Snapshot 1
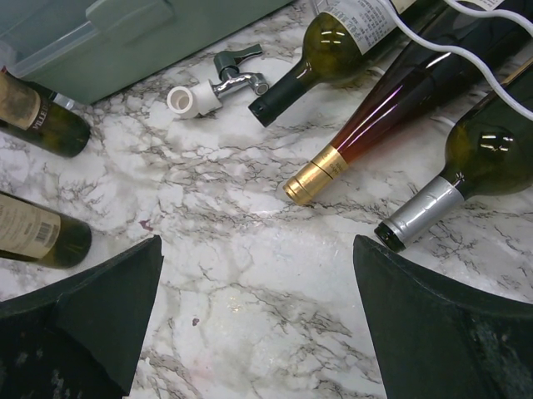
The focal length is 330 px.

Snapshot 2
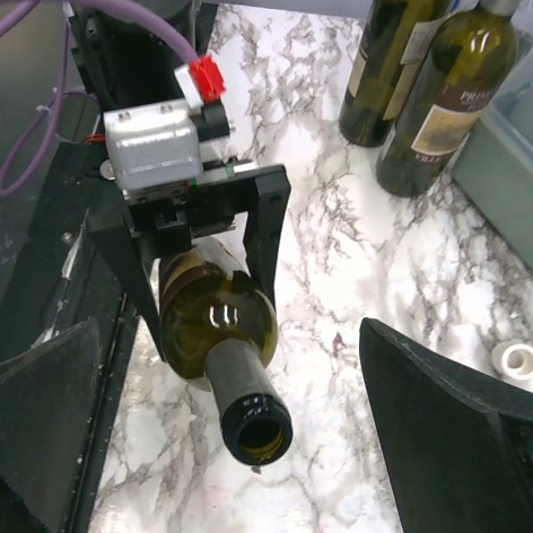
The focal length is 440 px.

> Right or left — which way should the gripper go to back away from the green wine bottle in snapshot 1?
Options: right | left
right
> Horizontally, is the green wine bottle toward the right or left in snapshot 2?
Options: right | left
right
